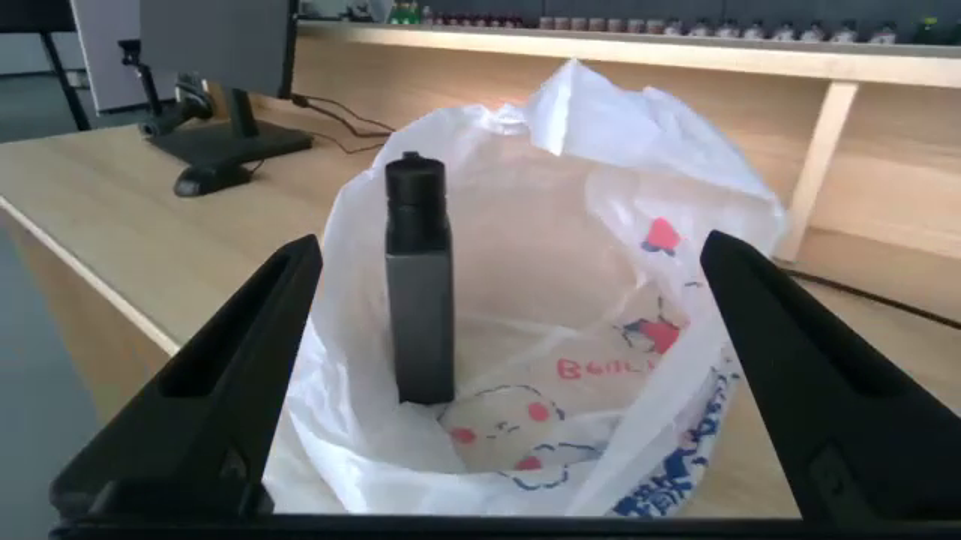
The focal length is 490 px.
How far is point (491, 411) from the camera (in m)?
0.29
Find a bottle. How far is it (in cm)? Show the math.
Location: (421, 285)
Opposite edges: (388, 279), (452, 277)
Apparent size = sqrt((452 - 388)**2 + (279 - 277)**2) = 64 px
Actual size ~ 3.1 cm
Distance from the camera = focal length * actual size / apparent size = 490 * 3.1 / 64 = 23.7 cm
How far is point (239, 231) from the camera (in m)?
0.49
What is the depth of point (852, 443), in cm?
7.3
